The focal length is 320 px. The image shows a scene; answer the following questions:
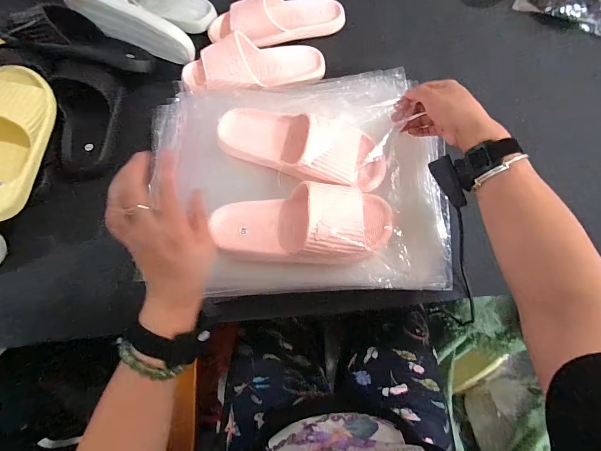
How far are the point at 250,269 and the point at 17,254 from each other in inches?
15.62

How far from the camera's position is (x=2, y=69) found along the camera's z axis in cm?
52.4

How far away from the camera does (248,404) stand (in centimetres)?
54.8

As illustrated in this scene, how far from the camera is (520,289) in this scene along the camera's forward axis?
0.339 metres

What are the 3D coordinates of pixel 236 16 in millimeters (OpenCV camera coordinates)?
(-121, -399, 611)

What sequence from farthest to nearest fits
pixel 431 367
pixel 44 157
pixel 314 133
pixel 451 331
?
pixel 451 331 > pixel 431 367 > pixel 44 157 > pixel 314 133

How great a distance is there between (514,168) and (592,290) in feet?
0.463

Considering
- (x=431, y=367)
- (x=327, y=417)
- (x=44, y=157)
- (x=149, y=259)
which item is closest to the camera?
(x=149, y=259)

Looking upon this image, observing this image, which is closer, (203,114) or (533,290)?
(533,290)

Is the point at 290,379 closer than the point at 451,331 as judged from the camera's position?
Yes

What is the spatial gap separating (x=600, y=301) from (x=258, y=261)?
364 millimetres

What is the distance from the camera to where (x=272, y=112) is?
0.502 metres

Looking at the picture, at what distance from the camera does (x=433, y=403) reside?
535 millimetres

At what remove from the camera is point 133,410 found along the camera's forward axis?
0.337 metres

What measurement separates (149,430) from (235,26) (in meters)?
0.652

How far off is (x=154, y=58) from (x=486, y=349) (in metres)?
0.983

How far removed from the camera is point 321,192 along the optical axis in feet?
1.379

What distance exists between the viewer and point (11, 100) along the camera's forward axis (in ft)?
1.601

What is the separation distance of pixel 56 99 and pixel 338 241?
0.529 meters

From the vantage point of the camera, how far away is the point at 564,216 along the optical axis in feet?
1.070

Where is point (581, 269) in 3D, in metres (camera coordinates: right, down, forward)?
(0.263, 0.041, 0.300)

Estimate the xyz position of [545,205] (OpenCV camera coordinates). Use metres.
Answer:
(0.254, -0.020, 0.333)

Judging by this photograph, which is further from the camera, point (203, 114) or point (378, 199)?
point (203, 114)
